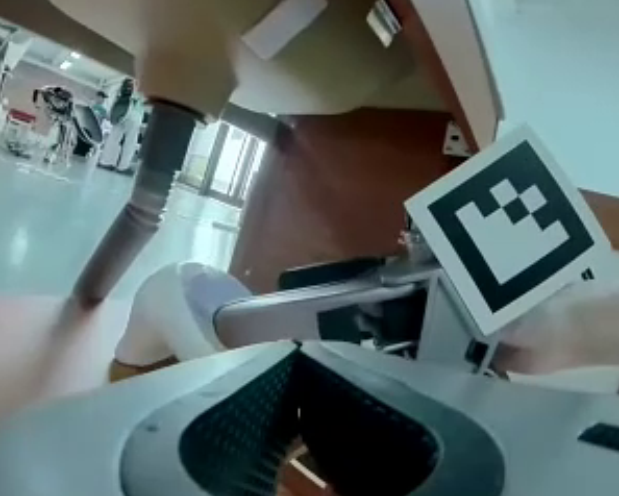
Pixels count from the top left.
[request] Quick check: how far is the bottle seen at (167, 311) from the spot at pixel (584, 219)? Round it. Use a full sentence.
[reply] The segment joining the bottle seen at (167, 311) and the spot at pixel (584, 219) has a length of 23 centimeters.
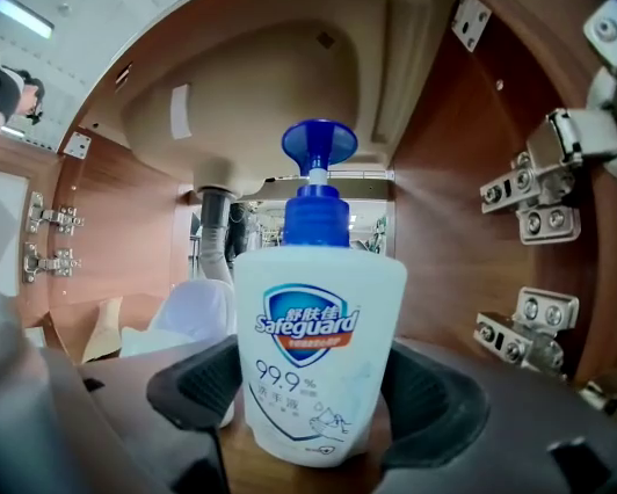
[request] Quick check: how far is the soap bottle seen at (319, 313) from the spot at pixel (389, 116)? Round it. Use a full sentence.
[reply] The segment joining the soap bottle seen at (319, 313) and the spot at pixel (389, 116) has a length of 30 centimeters.
